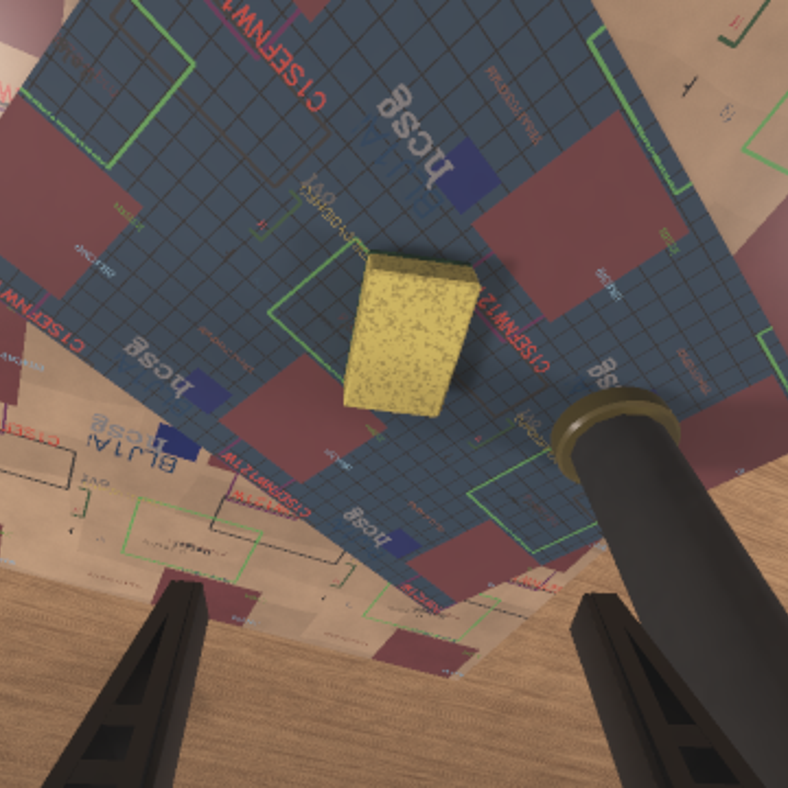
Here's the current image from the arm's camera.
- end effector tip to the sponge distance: 27.8 cm
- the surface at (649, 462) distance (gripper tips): 34.0 cm
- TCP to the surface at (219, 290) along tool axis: 29.4 cm
